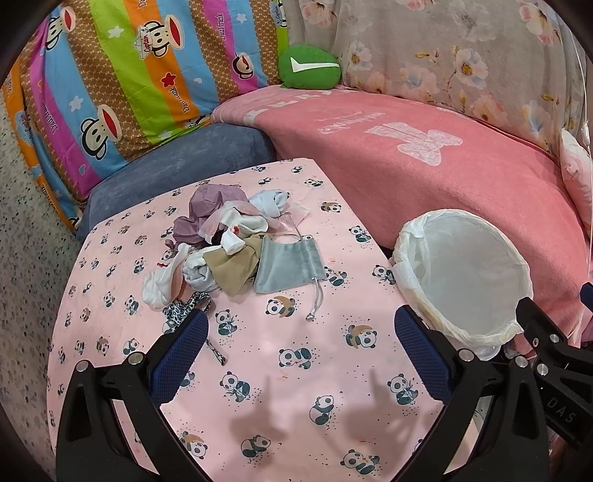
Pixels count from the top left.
distance from camera to the striped sheet seen at (x=178, y=100) in cm?
approximately 74.7 centimeters
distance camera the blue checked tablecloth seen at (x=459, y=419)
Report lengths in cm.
no blue checked tablecloth in view
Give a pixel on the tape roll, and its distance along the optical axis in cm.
tape roll not visible
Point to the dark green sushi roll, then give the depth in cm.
not in this picture
